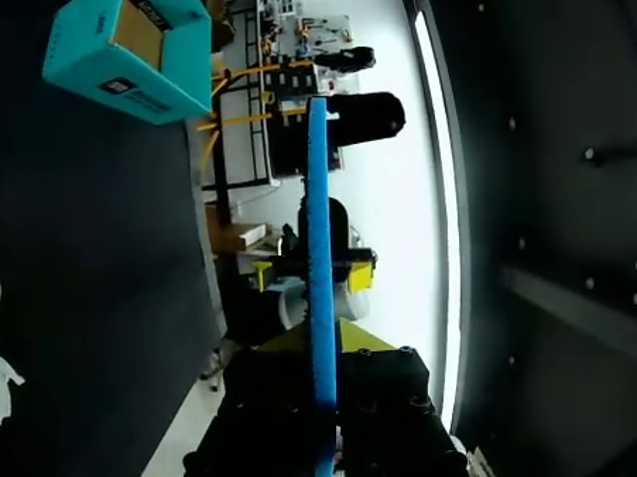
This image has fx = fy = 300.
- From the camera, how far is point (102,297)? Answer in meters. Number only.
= 0.41
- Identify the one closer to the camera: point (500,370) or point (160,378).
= point (160,378)
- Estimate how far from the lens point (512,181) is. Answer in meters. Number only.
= 2.77
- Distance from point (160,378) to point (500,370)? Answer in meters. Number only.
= 3.95
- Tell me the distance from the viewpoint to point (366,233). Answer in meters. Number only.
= 3.19
